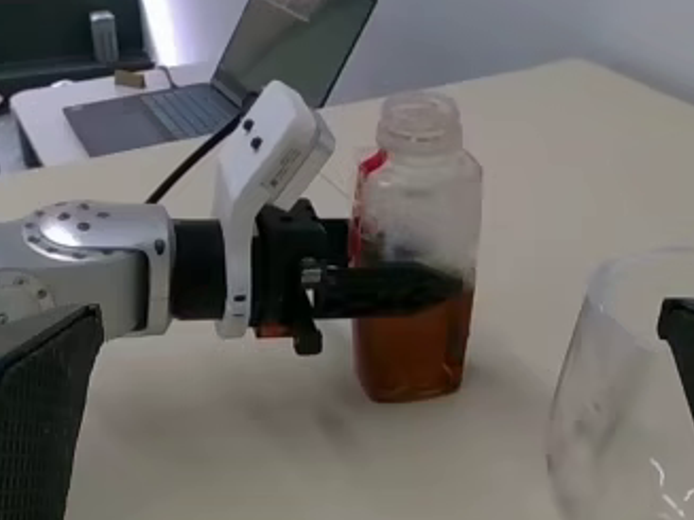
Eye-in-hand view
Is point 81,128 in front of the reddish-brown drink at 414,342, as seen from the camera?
no

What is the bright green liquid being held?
The liquid is reddish-brown, not green.

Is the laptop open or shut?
The laptop is open.

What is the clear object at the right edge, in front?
A clear glass or cup

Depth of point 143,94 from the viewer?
approximately 105.8 cm

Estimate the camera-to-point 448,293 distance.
approximately 39.3 cm

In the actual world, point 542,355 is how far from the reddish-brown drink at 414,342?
approximately 9.2 cm

